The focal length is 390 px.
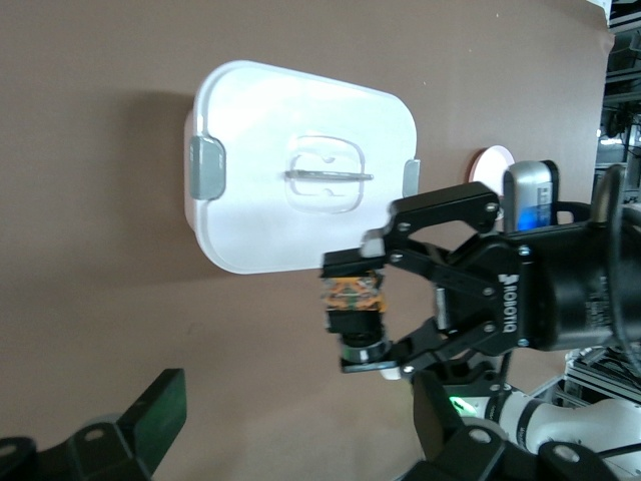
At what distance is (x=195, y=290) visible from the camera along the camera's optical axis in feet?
1.88

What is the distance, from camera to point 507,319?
236mm

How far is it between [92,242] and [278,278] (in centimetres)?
27.8

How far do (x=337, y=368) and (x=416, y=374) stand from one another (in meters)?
0.64

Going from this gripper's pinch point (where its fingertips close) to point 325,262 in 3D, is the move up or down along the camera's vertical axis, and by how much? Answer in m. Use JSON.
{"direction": "up", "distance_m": 0.051}

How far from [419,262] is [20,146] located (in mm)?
464

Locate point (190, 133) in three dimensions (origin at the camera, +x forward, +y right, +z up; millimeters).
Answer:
(466, -160, 134)

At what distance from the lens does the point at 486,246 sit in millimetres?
226

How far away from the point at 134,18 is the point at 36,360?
0.44m

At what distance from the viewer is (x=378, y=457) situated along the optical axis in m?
0.87

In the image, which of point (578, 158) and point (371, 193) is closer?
point (371, 193)

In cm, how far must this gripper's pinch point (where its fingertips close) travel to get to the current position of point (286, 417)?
60.0

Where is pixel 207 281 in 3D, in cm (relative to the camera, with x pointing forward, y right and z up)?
(58.3, -17.4, -5.4)

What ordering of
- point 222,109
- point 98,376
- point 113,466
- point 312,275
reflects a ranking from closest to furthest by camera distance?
point 113,466 → point 222,109 → point 98,376 → point 312,275

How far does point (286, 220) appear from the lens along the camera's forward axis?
46.8 cm

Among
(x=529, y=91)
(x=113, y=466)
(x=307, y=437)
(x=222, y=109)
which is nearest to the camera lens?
(x=113, y=466)

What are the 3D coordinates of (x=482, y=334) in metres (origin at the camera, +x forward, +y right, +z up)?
(0.237, 0.097, -0.055)

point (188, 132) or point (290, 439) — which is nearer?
point (188, 132)

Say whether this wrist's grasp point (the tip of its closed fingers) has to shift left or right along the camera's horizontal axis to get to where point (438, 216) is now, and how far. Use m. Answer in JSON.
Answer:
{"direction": "right", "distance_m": 0.077}

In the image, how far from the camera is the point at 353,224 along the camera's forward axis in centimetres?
53.0

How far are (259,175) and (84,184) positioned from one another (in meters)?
0.23

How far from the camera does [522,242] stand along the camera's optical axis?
0.23 metres

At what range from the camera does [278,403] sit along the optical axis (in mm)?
690

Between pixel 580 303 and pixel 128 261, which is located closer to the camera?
pixel 580 303

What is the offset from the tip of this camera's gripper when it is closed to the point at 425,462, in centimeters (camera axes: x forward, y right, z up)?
(-7.6, 3.3, 1.3)

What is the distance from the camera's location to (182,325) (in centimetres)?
57.1

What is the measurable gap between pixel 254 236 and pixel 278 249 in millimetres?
36
